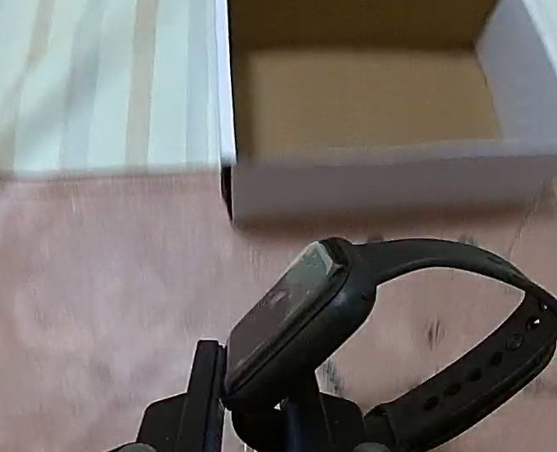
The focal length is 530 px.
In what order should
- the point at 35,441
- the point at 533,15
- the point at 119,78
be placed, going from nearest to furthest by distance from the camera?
the point at 35,441
the point at 533,15
the point at 119,78

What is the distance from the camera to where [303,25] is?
301 mm

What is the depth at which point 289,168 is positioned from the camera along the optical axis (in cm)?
22.6

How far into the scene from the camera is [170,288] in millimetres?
261

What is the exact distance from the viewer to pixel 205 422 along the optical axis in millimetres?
91

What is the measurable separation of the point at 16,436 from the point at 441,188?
254 mm

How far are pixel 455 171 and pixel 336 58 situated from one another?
11.9 cm

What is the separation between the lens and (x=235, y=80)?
305 mm

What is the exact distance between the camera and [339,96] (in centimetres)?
30.8

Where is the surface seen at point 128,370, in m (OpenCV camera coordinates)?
(-0.074, 0.072, 0.245)

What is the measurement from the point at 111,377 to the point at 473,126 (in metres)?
0.255

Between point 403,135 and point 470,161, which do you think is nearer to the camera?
point 470,161

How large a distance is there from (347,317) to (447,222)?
8.07 inches

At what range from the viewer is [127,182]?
0.279 m

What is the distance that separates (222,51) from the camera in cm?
22.8

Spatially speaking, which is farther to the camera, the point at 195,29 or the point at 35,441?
the point at 195,29

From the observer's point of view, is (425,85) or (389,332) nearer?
(389,332)

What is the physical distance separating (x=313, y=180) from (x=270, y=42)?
0.118 m

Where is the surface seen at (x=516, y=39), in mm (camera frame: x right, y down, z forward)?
(144, -111, 277)

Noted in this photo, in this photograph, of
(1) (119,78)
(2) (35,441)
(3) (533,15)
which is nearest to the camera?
(2) (35,441)

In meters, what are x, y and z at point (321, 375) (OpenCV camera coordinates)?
(0.022, 0.074, 0.251)

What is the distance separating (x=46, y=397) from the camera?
0.771 feet

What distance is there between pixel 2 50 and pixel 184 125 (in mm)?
148
